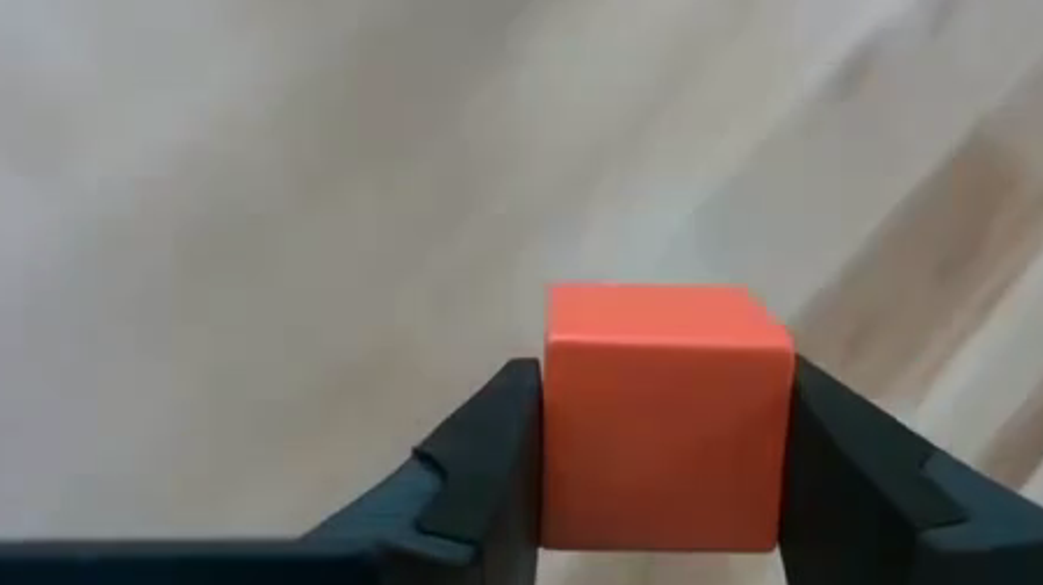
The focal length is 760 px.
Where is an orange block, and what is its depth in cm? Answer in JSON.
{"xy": [665, 354], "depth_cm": 8.9}
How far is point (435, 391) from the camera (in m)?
0.176
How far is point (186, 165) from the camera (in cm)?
16.7
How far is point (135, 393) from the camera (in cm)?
15.9
